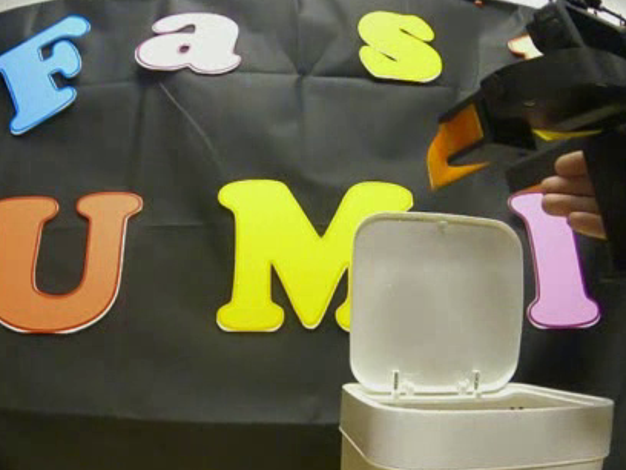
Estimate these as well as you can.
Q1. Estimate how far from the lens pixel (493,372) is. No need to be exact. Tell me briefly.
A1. Maybe 18 inches.

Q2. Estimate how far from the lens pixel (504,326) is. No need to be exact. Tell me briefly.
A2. Maybe 18 inches.

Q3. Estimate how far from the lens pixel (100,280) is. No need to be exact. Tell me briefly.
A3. Maybe 29 inches.

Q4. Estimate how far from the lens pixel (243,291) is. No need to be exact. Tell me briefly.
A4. Maybe 30 inches.

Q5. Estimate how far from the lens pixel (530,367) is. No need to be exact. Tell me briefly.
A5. Maybe 31 inches.

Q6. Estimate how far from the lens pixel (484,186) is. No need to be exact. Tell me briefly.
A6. Maybe 36 inches.

